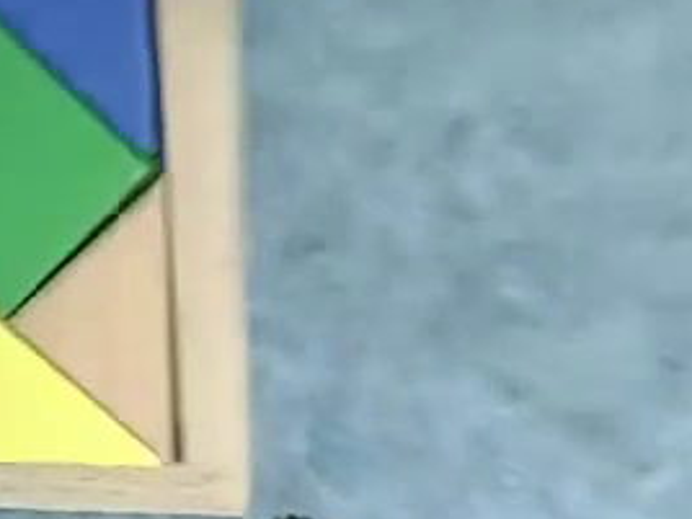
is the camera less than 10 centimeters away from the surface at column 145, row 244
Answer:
no
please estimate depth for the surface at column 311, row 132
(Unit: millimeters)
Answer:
176 millimeters
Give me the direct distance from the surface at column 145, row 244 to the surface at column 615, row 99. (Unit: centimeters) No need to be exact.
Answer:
7 centimeters
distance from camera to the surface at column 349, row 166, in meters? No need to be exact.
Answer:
0.18 meters
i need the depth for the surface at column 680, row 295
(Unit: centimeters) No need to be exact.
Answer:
18 centimeters
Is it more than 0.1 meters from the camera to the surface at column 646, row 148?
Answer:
yes
